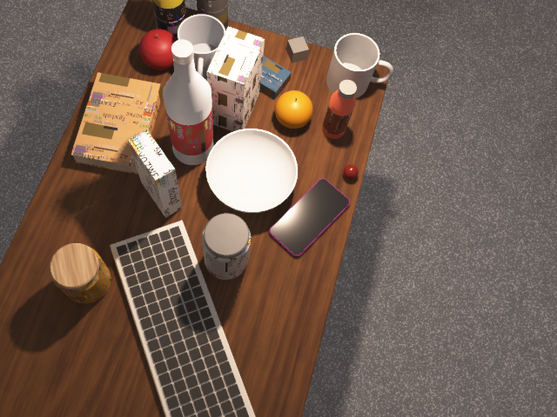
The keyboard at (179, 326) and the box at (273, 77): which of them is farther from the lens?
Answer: The box, by depth.
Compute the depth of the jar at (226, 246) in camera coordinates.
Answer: The jar at (226, 246) sits about 900 millimetres away.
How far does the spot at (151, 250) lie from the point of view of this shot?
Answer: Approximately 1016 millimetres.
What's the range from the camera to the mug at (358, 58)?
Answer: That's 1178 millimetres.
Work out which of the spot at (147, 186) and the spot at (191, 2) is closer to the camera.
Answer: Should be the spot at (147, 186).
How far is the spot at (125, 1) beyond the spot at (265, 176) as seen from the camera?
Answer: Estimated 1081 millimetres.
